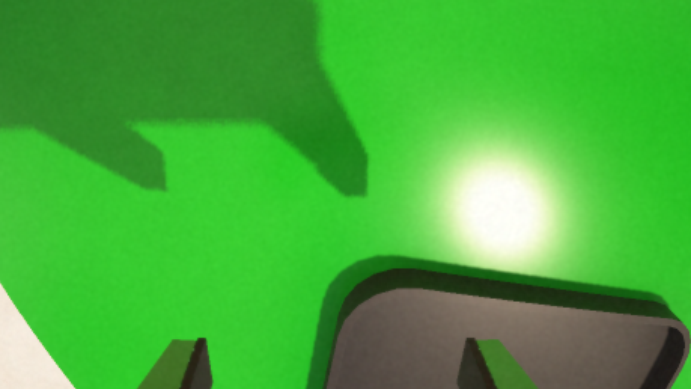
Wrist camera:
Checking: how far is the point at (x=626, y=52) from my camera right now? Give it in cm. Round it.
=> Close to 16 centimetres.
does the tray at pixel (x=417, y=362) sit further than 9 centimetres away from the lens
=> yes
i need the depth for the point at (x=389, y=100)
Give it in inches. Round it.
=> The depth is 7 inches.
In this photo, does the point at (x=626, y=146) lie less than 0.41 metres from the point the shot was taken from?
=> yes
